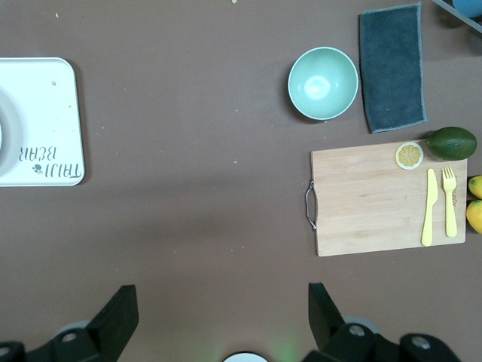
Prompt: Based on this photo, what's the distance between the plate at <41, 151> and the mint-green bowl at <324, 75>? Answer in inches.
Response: 24.5 in

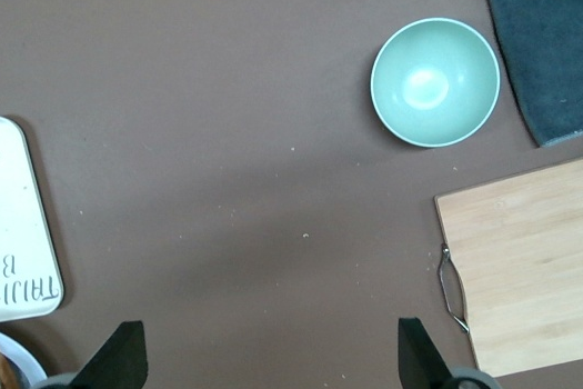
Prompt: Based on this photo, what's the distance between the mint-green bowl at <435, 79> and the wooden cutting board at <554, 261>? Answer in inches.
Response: 10.2 in

